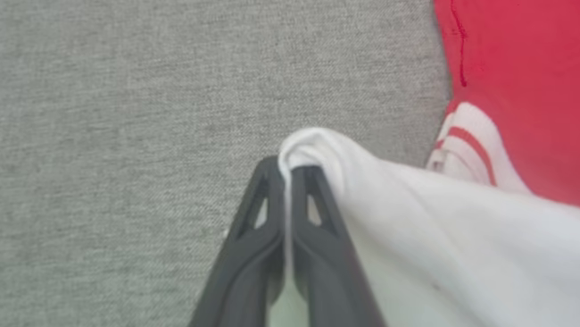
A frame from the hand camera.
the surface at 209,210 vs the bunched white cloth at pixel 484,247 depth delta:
3.6 cm
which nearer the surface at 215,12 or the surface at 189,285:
The surface at 189,285
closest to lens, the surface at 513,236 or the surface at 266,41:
The surface at 513,236
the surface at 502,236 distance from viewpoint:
9.7 cm
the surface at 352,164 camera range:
10.0 cm
